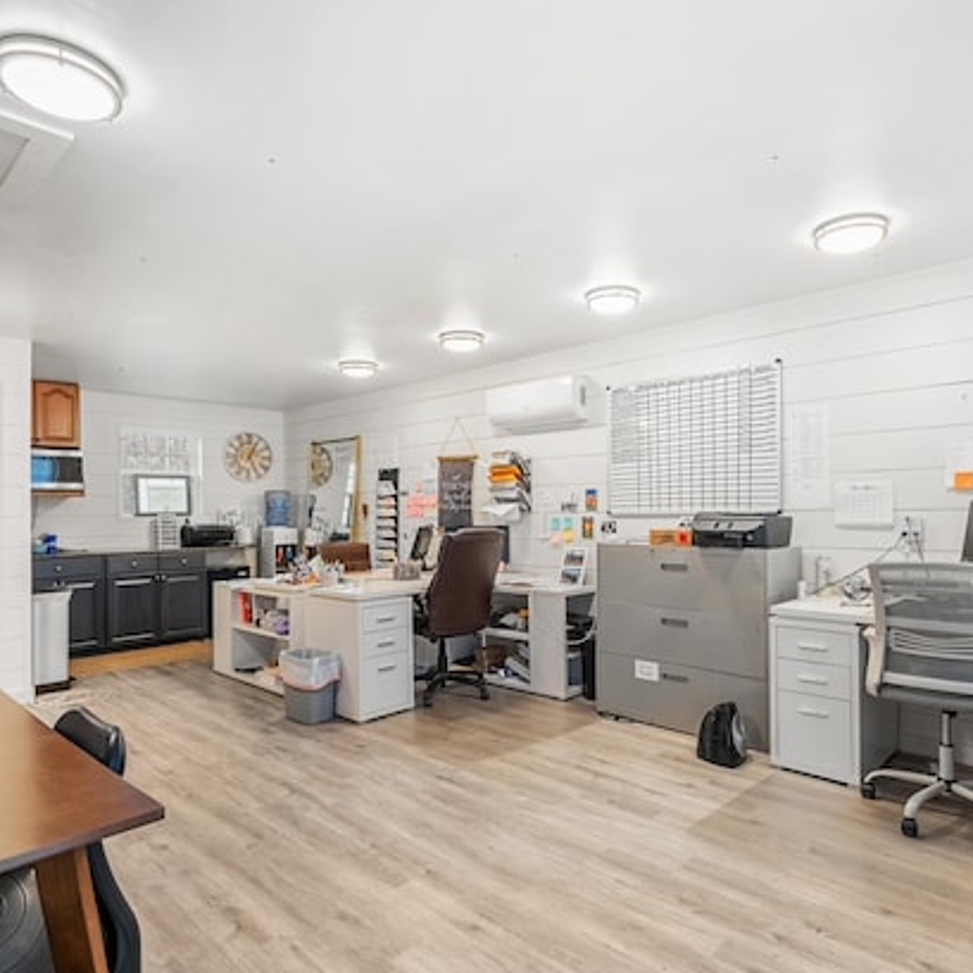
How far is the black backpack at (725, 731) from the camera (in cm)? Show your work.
Opposite edges: (724, 701), (724, 767)
Actual size ≈ 32.7 cm
Apparent size = 767 − 701 = 66 px
Focal length ≈ 700 px
Distance from the camera = focal length × actual size ÷ apparent size = 700 × 32.7 ÷ 66 = 346.8 cm
